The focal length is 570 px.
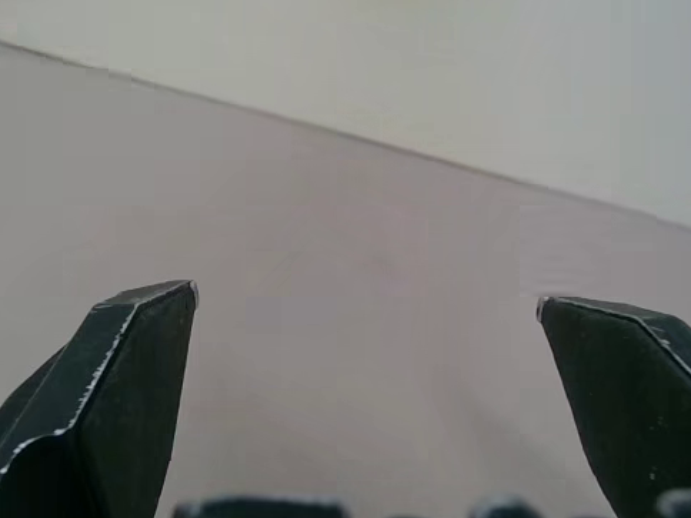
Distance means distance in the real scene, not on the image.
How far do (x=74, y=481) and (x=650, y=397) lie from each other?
6.9 centimetres

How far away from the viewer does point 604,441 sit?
8.0 cm

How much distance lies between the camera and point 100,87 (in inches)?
10.56

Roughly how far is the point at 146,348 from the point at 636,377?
65 mm

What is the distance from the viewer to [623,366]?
7.8cm

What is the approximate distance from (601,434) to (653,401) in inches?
0.47

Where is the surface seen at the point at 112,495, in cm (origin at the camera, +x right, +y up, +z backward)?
(-2.6, -2.7, -6.1)

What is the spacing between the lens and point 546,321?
0.102 m

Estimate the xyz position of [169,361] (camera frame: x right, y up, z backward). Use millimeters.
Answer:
(-27, -16, -85)

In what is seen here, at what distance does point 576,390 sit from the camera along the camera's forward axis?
9.0 cm

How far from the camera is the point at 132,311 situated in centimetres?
7.4

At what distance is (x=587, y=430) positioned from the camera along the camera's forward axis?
85 mm

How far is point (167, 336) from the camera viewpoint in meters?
0.084

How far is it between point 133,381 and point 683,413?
6.6 centimetres

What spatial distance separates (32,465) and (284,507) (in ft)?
0.084

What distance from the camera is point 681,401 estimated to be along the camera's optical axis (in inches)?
2.63

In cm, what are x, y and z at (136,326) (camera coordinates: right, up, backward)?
(-2.7, -0.9, -7.1)
